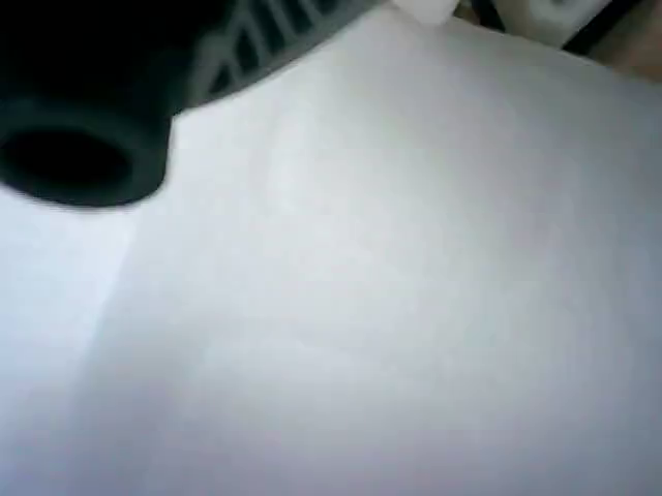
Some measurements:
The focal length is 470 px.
Prompt: Give me the depth of the surface at (474,203). Give it in centimeters. Roughly is fine. Leave out the unit.
Response: 19

Prompt: Give the 3D distance separating the surface at (276,214) and the surface at (463,185). Give it in centimeters. Roughly is fine. Leave out the unit.
Response: 8

Prompt: How far is the surface at (276,214) from where the picture was taken in centimeters? Roughly is fine. Leave out the unit.
Response: 19

Prompt: the camera and the surface at (470,198) less than 8 cm apart? Write 1 for yes and 0 for no.
Response: 0

Prompt: Find the depth of the surface at (282,220). Give it in centimeters. Roughly is fine. Leave out the unit.
Response: 19

Prompt: What distance is the surface at (463,185) from the camera at in centimeters? Roughly is fine. Leave out the unit.
Response: 19

Prompt: Say whether the surface at (521,292) is located less than 40 cm from the camera that shot this. Write 1 for yes and 0 for no.
Response: 1

